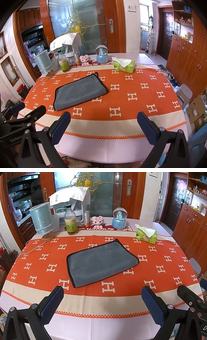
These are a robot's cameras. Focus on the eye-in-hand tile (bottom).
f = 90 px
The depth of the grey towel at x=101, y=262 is 39.6 centimeters.
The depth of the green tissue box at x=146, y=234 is 47.7 centimeters.
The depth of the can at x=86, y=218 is 61.9 centimeters.
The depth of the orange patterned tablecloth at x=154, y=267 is 39.7 centimeters.
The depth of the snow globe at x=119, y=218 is 59.2 centimeters.
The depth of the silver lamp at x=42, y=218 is 41.4 centimeters.
